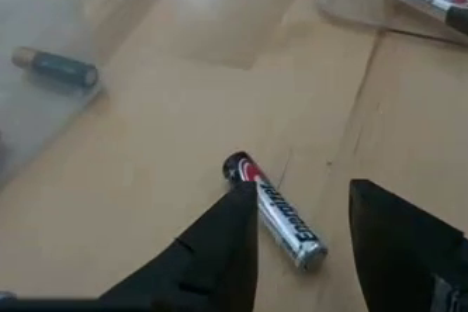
Considering only the black-and-silver battery @ (457, 9) and the silvery-grey battery @ (295, 236), is the silvery-grey battery @ (295, 236) in the foreground or the background? the foreground
A vertical partition drawn in the image halfway between the silvery-grey battery @ (295, 236) and the black-and-silver battery @ (457, 9) splits the picture in two. Which part holds the black-and-silver battery @ (457, 9): right or left? right
In 'the silvery-grey battery @ (295, 236) is ___ the camera than the black-and-silver battery @ (457, 9)', which phrase, closer to or farther from, would make the sentence wrong? farther from
